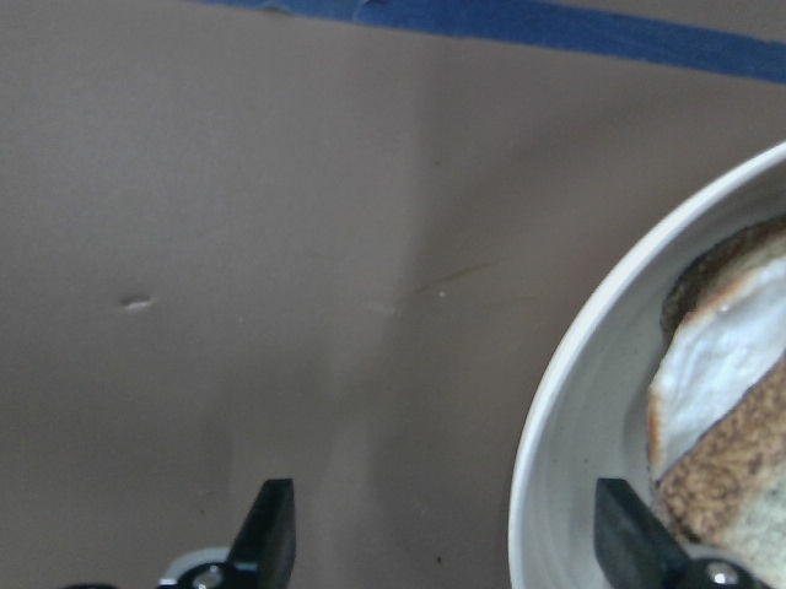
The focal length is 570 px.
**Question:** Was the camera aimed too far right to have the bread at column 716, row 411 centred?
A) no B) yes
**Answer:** A

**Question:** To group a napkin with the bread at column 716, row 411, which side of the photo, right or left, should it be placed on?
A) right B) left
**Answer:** A

